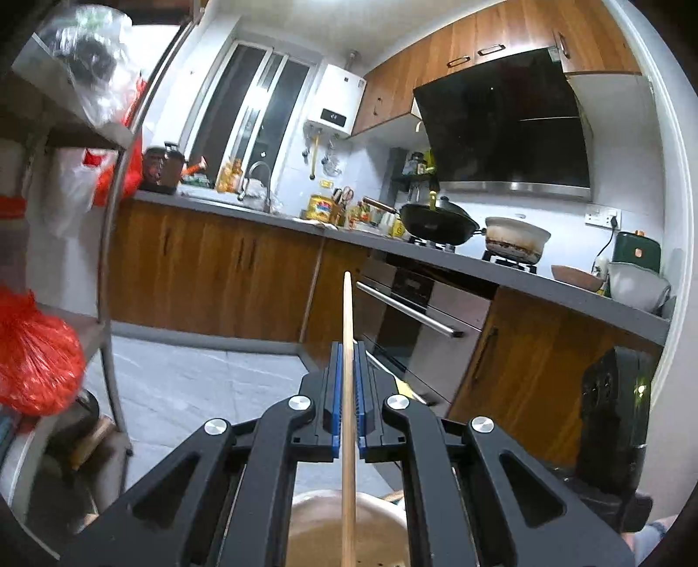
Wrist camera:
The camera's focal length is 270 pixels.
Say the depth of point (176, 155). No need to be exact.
About 1.1 m.
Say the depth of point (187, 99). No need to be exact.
About 1.2 m.
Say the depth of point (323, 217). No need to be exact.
About 1.7 m.
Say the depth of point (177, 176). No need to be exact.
About 1.2 m.
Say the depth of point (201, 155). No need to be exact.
About 1.6 m.
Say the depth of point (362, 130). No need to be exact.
About 1.6 m.
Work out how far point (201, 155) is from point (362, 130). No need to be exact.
About 1.2 m.
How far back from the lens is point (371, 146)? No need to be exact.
About 1.8 m.
